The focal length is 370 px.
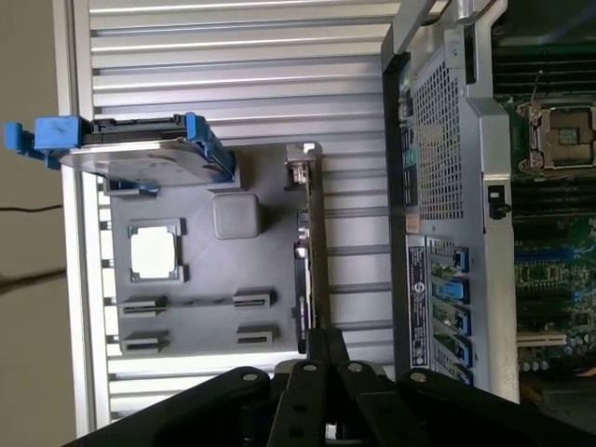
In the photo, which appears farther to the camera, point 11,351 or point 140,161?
point 11,351

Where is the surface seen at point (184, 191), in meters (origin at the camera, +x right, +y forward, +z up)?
(-0.115, 0.371, 0.036)

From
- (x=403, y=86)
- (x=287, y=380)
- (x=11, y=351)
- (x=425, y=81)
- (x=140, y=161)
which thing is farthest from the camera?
(x=11, y=351)

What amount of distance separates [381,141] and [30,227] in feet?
4.034

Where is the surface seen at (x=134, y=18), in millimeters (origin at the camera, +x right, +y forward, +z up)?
(-170, 377, 217)

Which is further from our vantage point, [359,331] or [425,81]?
[359,331]

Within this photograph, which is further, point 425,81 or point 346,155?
point 346,155

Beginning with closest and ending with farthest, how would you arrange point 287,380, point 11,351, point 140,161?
point 287,380 → point 140,161 → point 11,351

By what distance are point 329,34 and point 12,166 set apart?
1254 mm

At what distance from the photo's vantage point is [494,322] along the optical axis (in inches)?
8.28

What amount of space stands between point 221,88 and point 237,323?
0.792 feet

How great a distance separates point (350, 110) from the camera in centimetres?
37.9

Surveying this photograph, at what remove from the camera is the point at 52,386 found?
117.8cm

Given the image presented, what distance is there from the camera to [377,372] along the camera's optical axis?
4.70 inches

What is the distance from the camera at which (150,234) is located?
1.172 ft

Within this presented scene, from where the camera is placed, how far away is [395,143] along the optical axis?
1.176ft

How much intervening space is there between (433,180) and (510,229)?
0.285 feet

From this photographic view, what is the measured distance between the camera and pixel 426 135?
0.967ft

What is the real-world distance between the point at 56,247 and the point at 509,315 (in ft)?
4.292

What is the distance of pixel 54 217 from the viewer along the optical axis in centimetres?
116.5

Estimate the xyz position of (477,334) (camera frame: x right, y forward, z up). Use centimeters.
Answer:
(11.0, 22.5, -6.6)

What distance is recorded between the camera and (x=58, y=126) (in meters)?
0.216

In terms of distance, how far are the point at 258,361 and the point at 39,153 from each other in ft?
0.884
